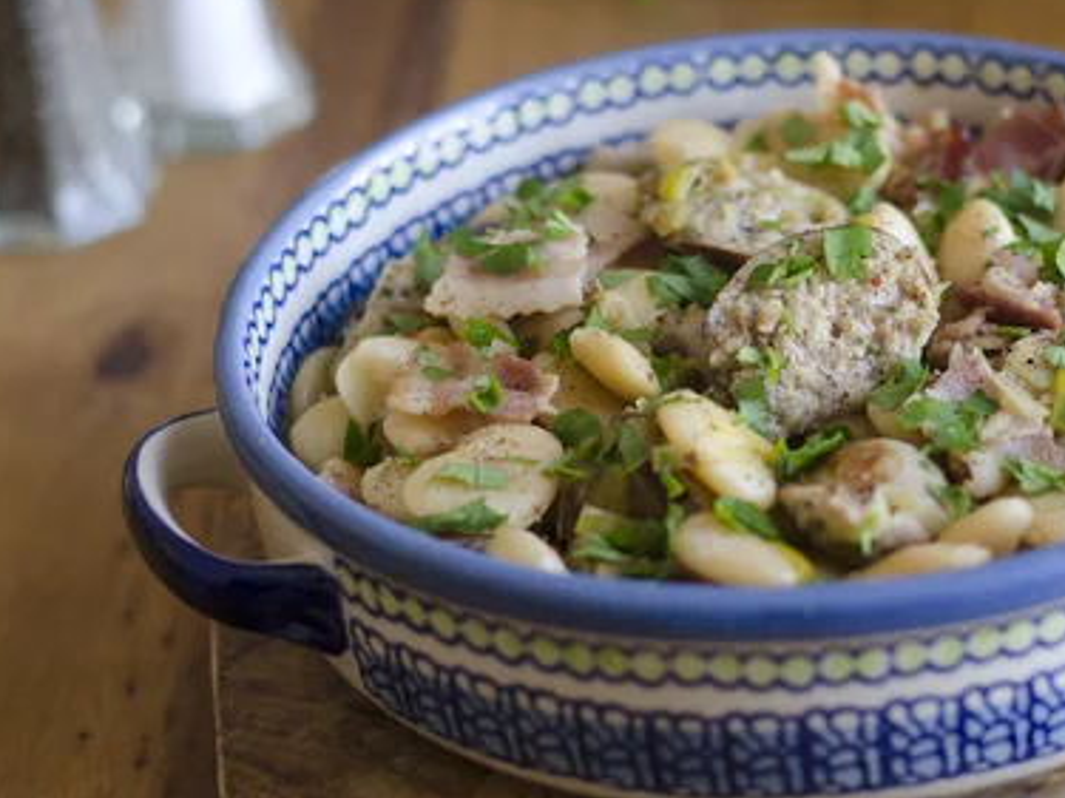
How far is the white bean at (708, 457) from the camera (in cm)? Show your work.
Endpoints: (660, 399), (774, 499)
Real size ≈ 2.5 cm
Size in pixels = √((774 - 660)² + (499 - 399)²) = 152 px
Focal length ≈ 3040 px
Distance from the camera = focal length × real size / size in pixels = 3040 × 2.5 / 152 = 50.0 cm
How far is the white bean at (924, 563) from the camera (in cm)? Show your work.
Endpoints: (857, 573), (992, 556)
Real size ≈ 2.1 cm
Size in pixels = √((992 - 857)² + (573 - 556)²) = 136 px
Distance from the camera = focal length × real size / size in pixels = 3040 × 2.1 / 136 = 46.9 cm
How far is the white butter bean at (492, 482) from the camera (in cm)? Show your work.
Endpoints: (406, 479), (557, 491)
Real size ≈ 2.5 cm
Size in pixels = √((557 - 406)² + (491 - 479)²) = 151 px
Distance from the camera = focal length × real size / size in pixels = 3040 × 2.5 / 151 = 50.3 cm
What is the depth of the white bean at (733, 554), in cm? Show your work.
Endpoints: (673, 528), (804, 583)
Real size ≈ 2.2 cm
Size in pixels = √((804 - 673)² + (583 - 528)²) = 142 px
Distance from the camera = focal length × real size / size in pixels = 3040 × 2.2 / 142 = 47.1 cm
